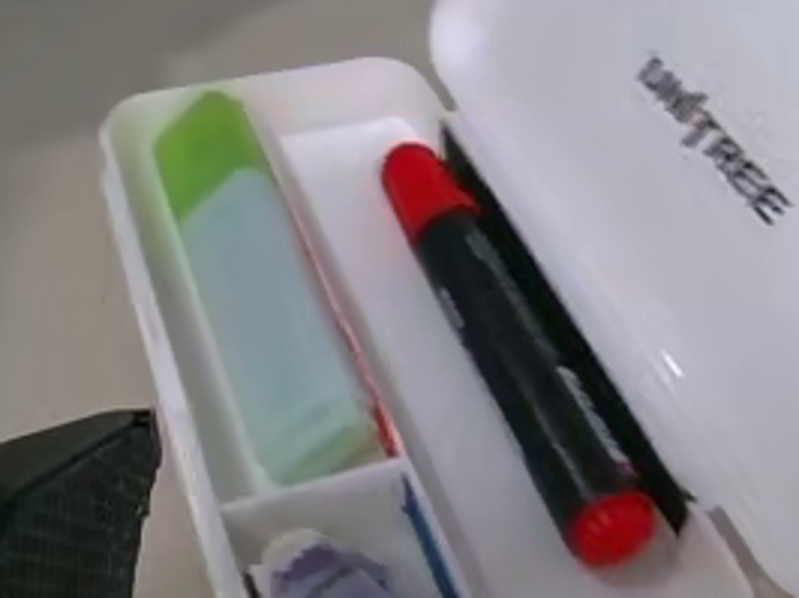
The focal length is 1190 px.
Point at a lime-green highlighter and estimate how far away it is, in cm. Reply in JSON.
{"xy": [301, 404], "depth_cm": 24.3}
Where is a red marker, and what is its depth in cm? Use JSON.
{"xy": [578, 464], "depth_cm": 22.2}
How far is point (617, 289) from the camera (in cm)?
25.5
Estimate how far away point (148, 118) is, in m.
0.30
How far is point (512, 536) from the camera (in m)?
0.23
